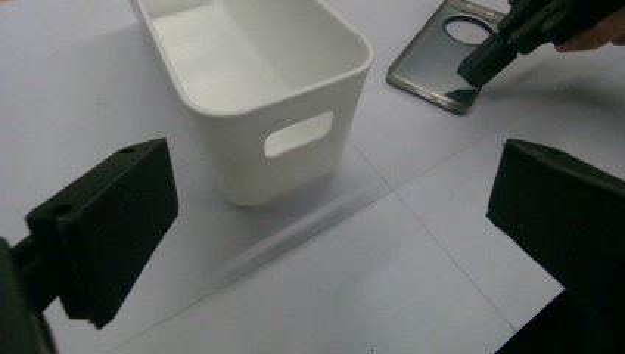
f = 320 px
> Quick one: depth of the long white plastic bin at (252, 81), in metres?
Its depth is about 0.282 m.
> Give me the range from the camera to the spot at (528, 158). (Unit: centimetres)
Roughly 7.2 cm from the viewpoint.
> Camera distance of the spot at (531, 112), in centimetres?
27.9 cm.
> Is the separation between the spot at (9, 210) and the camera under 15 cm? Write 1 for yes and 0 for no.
0
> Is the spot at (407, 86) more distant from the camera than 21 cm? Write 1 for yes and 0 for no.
1
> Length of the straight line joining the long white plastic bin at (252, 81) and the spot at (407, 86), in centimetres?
I'd say 13.9 cm.
